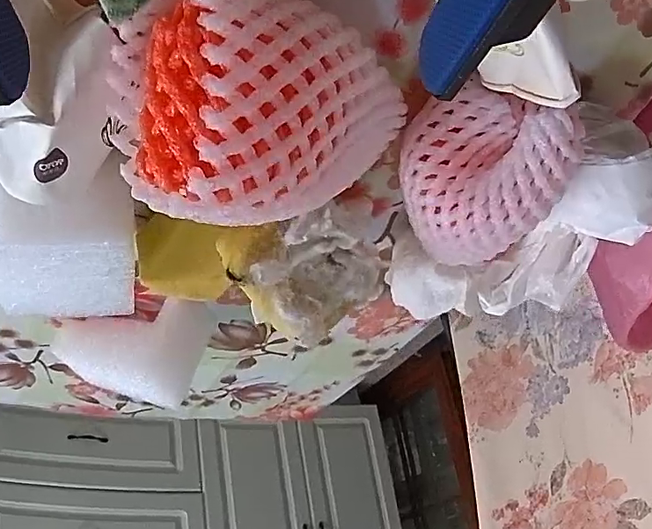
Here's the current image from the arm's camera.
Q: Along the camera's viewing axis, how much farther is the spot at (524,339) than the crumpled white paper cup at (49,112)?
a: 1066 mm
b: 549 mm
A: b
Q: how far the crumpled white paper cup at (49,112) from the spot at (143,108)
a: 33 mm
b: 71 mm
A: a
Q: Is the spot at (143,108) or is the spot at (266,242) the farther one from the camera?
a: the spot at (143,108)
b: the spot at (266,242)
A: b
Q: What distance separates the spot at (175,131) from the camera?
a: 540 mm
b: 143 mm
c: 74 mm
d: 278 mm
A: b
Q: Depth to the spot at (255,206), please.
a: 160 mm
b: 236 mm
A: a
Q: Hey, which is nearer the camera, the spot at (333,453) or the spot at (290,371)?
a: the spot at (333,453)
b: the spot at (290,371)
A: b
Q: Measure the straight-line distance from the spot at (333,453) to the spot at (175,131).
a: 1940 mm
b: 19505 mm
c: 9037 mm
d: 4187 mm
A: a
